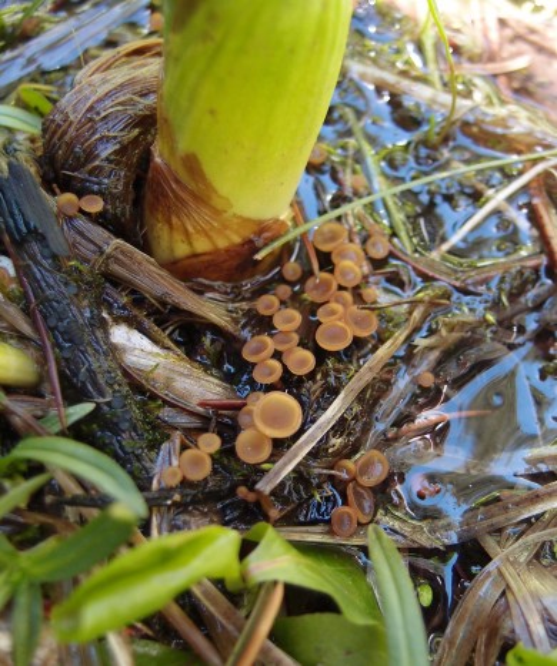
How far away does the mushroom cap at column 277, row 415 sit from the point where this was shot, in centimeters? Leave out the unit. 16.0
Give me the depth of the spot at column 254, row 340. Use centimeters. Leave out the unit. 17.2
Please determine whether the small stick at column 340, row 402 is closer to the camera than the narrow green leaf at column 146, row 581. No.
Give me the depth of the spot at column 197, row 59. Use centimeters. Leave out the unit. 14.5
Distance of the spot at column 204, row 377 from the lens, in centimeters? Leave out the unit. 16.9
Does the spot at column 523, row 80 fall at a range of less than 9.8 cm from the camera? No.
